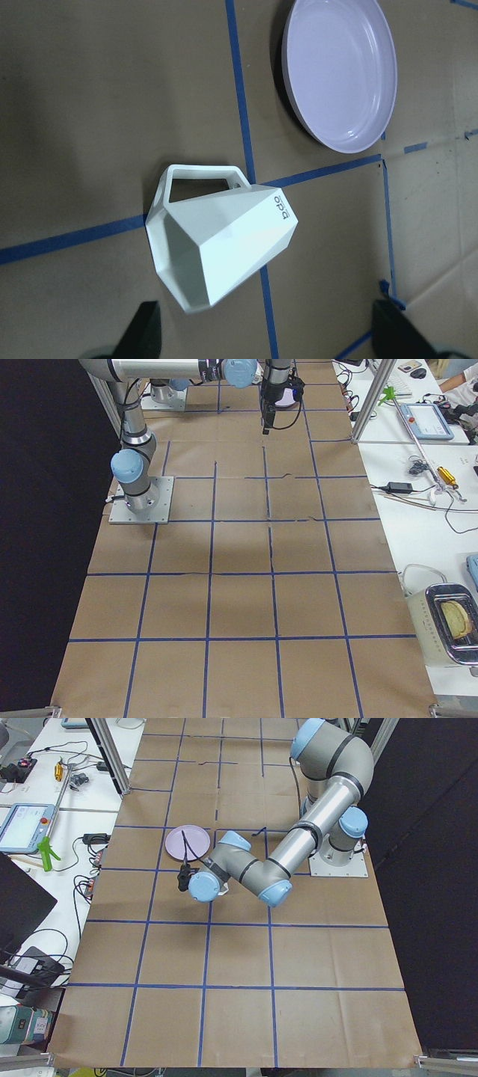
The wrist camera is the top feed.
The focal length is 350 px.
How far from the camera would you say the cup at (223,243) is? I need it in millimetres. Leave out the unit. 241
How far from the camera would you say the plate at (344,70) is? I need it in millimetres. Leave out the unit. 418
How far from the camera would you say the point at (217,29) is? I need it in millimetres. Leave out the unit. 315
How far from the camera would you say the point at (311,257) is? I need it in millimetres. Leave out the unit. 400
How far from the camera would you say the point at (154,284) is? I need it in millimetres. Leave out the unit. 285
